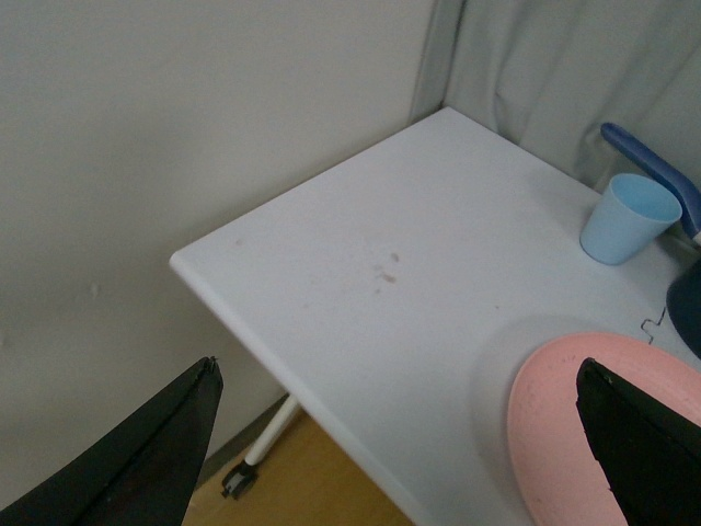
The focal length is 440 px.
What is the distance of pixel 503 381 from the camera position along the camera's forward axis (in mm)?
393

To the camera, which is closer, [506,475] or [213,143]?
[506,475]

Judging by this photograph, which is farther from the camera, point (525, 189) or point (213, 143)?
point (525, 189)

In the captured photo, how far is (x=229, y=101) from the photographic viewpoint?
1.297ft

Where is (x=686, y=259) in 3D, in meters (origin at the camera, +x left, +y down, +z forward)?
(-0.413, -0.013, 0.533)

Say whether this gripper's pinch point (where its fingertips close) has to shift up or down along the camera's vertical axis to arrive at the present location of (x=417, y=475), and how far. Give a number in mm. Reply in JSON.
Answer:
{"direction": "down", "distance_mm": 136}

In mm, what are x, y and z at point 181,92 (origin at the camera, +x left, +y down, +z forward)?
(139, -145, 357)

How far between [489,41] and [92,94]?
0.477 m

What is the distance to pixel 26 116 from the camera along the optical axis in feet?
0.936

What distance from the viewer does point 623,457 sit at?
3.33 inches

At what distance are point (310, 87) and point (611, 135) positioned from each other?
1.173ft

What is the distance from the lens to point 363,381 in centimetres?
37.7

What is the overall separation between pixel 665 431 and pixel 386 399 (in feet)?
1.004

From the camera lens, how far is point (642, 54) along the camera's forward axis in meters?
0.464

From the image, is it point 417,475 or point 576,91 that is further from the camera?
point 576,91

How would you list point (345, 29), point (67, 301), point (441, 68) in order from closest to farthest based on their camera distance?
point (67, 301), point (345, 29), point (441, 68)

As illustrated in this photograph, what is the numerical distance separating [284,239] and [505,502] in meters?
0.314

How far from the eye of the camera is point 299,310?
16.30 inches

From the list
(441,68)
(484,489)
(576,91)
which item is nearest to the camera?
(484,489)

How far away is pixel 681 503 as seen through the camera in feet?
0.238

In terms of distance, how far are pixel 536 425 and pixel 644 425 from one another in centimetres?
32.1

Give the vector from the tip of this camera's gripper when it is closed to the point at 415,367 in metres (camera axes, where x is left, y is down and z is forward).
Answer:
(-0.050, 0.067, 0.291)

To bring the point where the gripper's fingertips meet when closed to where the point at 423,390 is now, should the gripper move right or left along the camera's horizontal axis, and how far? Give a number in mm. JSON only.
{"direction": "right", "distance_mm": 54}

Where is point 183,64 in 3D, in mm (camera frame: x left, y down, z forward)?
(132, -163, 344)

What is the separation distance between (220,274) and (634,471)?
0.394m

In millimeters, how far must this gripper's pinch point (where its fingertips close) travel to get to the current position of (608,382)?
46

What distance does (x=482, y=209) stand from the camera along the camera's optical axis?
1.784 feet
